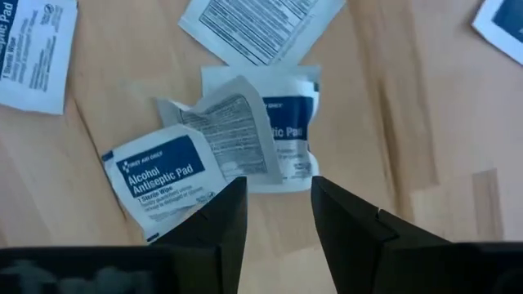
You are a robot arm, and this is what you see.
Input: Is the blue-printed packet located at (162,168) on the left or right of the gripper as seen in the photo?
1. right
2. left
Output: 2. left
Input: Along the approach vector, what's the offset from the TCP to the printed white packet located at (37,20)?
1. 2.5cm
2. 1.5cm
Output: 1. 2.5cm
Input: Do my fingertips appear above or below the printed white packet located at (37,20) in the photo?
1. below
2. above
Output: 1. below
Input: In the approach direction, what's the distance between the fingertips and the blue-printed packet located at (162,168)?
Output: 1.4cm
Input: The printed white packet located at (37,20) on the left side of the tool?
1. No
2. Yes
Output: 2. Yes
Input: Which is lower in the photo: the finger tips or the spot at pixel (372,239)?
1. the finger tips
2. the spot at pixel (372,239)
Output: 2. the spot at pixel (372,239)
